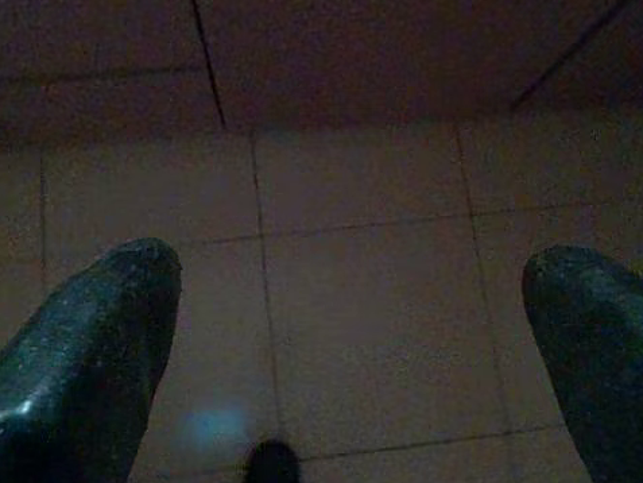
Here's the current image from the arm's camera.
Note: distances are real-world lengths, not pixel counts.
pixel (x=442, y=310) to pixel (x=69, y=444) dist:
72 centimeters.
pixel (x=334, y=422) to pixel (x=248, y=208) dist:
30 centimeters.
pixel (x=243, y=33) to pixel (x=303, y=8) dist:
6 centimeters.
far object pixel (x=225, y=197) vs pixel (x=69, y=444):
Pixel (x=225, y=197).
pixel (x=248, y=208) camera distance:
74 centimeters.
